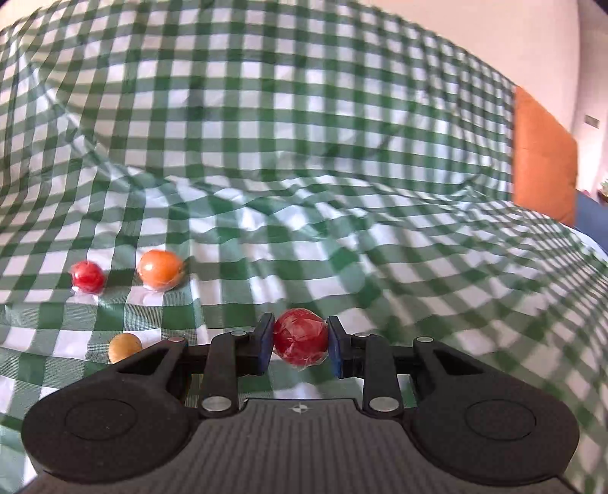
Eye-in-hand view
How far is the spot at pixel (287, 100) from me, looking through this camera?
(a) 184 mm
(b) 286 mm
(c) 118 mm
(d) 446 mm
(d)

How far is the spot at pixel (360, 233) from the spot at pixel (60, 258)?
(a) 644 mm
(b) 343 mm
(b)

Seen from the camera, which is farther off, the spot at pixel (60, 258) or the spot at pixel (166, 225)?
(a) the spot at pixel (60, 258)
(b) the spot at pixel (166, 225)
(b)

What distance is the spot at pixel (301, 385) from the camera at?
(a) 171 mm
(b) 88 mm
(c) 45 mm
(a)

Determine the distance from the spot at pixel (301, 385) to the spot at pixel (166, 225).
(a) 462 mm
(b) 237 mm
(b)

